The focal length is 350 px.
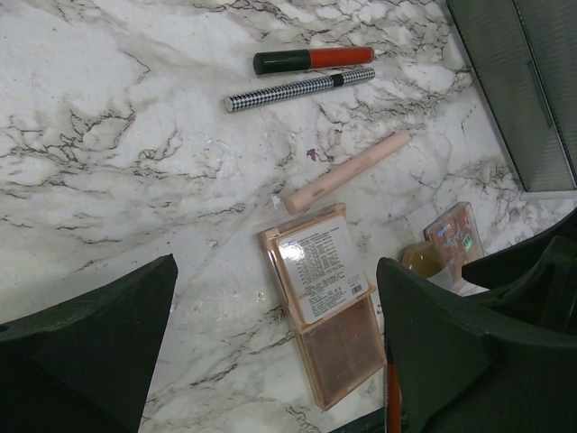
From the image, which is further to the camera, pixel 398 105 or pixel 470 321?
pixel 398 105

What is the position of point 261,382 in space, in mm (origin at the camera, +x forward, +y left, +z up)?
(234, 20, -107)

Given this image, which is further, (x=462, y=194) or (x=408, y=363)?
(x=462, y=194)

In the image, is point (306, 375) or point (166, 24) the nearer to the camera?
point (166, 24)

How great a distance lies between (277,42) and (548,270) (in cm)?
21.1

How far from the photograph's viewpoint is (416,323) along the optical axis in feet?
0.34

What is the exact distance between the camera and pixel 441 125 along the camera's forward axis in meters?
0.34

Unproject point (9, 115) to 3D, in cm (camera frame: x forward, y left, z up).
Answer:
(16.3, 13.2, 4.9)

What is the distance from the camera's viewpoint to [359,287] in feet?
0.83

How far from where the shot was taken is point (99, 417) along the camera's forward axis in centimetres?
9.0

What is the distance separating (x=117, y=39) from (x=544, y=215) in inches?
20.12

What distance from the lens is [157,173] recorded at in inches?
7.83

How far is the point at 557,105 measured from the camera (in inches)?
12.92

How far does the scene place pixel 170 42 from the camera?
7.97 inches

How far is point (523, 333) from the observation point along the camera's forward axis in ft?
0.23

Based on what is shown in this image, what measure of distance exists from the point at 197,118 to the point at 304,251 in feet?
0.35

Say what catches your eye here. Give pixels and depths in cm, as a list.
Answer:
- houndstooth pencil (302, 90): 24.4 cm
- pale pink stick (347, 172): 26.4 cm

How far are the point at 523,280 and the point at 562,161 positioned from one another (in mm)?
255
